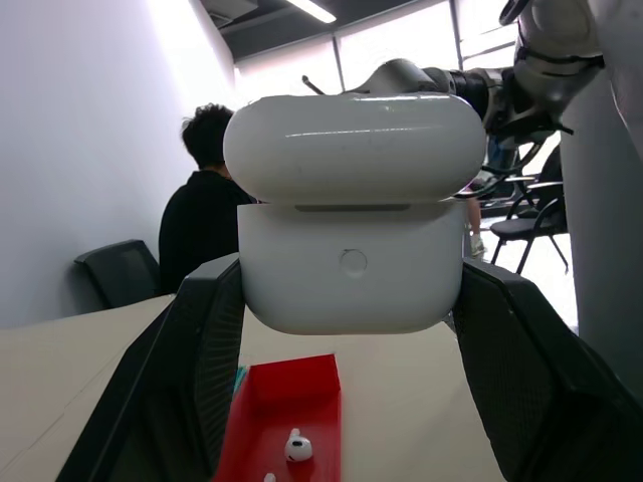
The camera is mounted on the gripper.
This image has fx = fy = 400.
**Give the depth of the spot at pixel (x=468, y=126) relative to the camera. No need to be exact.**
About 7 centimetres.

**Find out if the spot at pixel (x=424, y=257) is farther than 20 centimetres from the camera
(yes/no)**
No.

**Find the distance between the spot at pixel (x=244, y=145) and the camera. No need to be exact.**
About 8 centimetres.

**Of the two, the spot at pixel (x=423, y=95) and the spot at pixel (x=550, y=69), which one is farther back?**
The spot at pixel (x=550, y=69).

